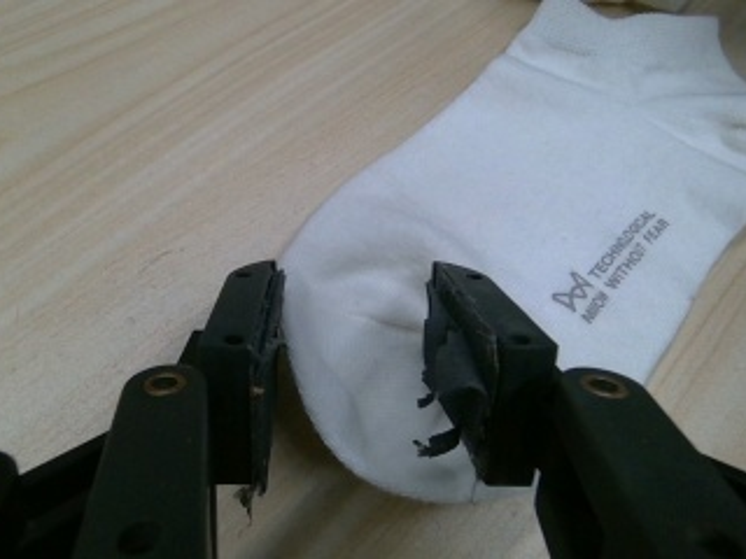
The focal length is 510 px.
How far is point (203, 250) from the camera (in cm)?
12.1
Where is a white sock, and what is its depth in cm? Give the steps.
Location: (581, 182)
Endpoints: (432, 124), (654, 366)
Span in the image = √((654 − 432)² + (366 − 124)²) = 328 px
True span ≈ 7.9 cm
Depth = focal length × true span / span in the image = 510 × 7.9 / 328 = 12.3 cm
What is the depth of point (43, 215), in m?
0.123
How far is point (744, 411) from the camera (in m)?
0.109
